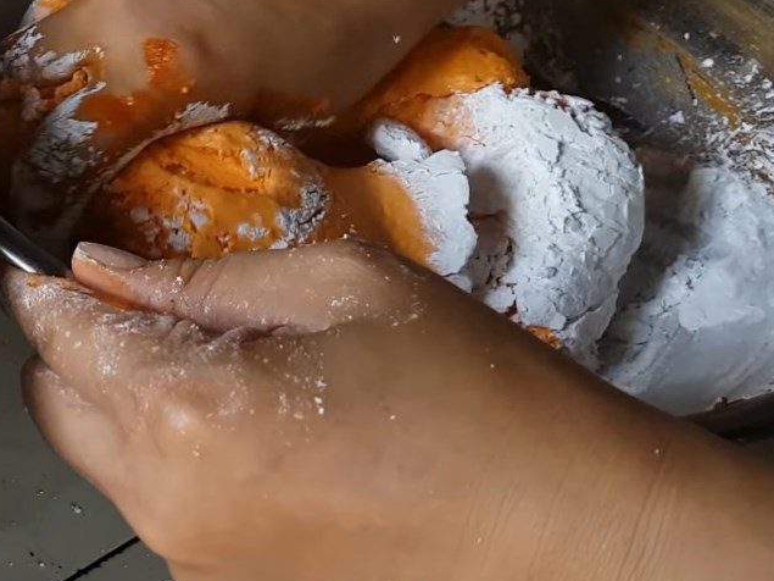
**Question:** The lump of dough at <278, 199> or pixel <451, 440>: which one is nearer the camera?
**Answer:** pixel <451, 440>

**Question:** the depth at pixel <493, 431>? Give it in millimetres. Just the number.
**Answer:** 440

**Question:** how far away is pixel <368, 396> from the camera in this shot
Give it in millimetres. Just the number.
**Answer:** 433

**Question:** Let me check the distance from the lump of dough at <278, 199> to pixel <451, 440>. Give it in millimetres. Just the number.
**Answer:** 126

**Question:** What is the distance between the camera and pixel <518, 220>? Give it in millimetres. Just the number.
**Answer:** 590

